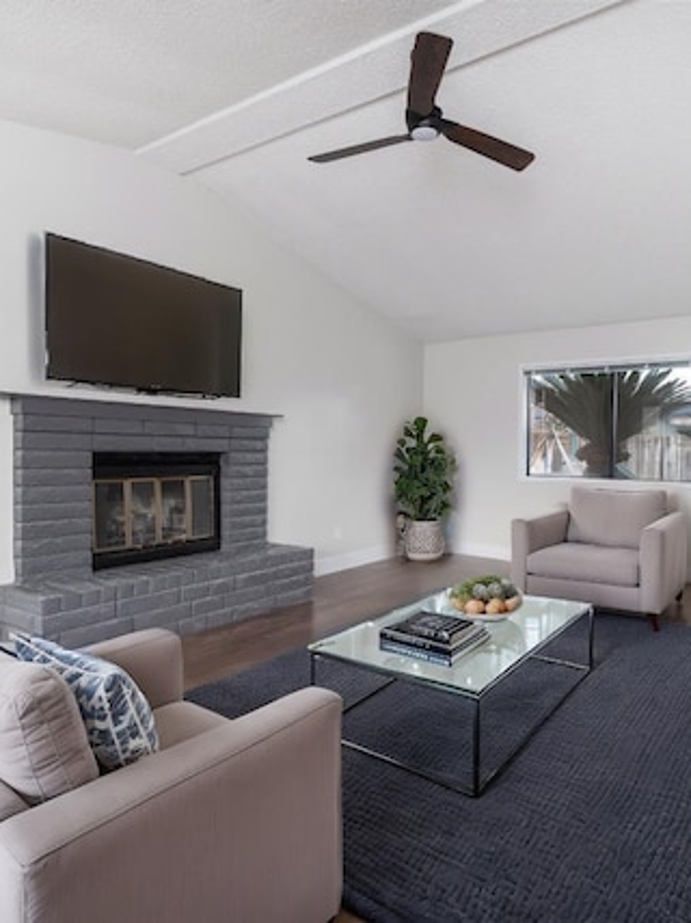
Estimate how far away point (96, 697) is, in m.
1.241
